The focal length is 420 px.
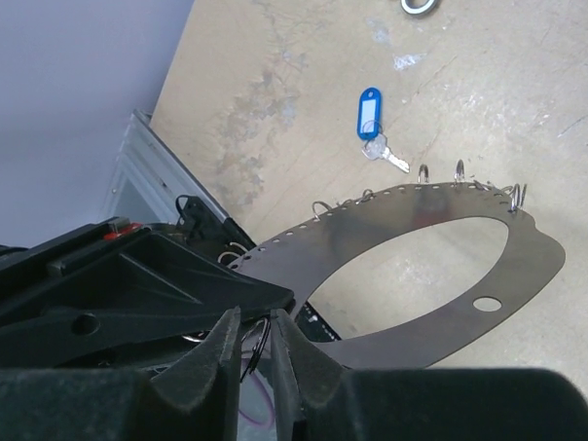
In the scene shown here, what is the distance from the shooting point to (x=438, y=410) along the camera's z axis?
33mm

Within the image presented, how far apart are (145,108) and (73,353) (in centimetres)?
57.1

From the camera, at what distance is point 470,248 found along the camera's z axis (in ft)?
1.161

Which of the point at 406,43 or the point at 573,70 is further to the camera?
the point at 406,43

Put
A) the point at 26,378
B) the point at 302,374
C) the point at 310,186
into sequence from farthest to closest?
the point at 310,186 > the point at 302,374 > the point at 26,378

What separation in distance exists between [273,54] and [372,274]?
266 mm

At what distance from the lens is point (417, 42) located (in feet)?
1.234

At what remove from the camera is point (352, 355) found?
195 millimetres

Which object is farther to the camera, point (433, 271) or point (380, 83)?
point (380, 83)

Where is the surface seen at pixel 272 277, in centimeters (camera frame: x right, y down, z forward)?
(-1.2, 3.0, 22.4)

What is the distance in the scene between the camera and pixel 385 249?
0.401m

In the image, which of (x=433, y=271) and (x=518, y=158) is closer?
(x=518, y=158)

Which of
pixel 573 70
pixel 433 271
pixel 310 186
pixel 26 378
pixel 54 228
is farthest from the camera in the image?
pixel 54 228

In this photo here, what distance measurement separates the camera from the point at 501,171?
0.338 m

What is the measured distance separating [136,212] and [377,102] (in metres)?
0.435

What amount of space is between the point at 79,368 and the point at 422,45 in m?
0.358

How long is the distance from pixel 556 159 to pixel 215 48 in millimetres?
402

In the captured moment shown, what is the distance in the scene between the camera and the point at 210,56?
21.30 inches

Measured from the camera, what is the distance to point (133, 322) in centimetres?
15.4

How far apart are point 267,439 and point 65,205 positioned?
1.555 feet

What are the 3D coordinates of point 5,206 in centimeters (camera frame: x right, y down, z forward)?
(-42.7, -2.0, 59.0)

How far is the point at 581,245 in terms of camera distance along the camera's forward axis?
1.012ft

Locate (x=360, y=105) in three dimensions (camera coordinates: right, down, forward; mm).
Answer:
(62, -108, 405)
